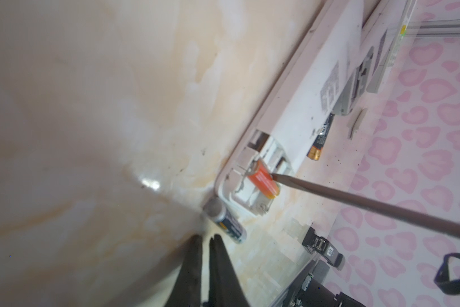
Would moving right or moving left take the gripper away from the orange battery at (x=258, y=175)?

left

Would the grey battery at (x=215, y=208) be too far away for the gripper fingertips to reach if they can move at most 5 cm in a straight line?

no

